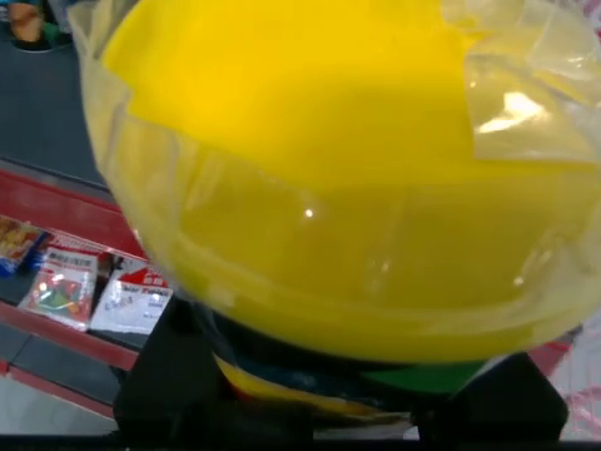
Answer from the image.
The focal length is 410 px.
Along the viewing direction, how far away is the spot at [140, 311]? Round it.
The depth of the spot at [140, 311] is 0.64 m.
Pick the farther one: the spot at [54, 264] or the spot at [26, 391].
Seen from the camera, of the spot at [54, 264] and the spot at [26, 391] the further one is the spot at [26, 391].
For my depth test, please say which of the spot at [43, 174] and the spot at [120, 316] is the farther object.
Out of the spot at [43, 174] and the spot at [120, 316], the one further from the camera is the spot at [120, 316].
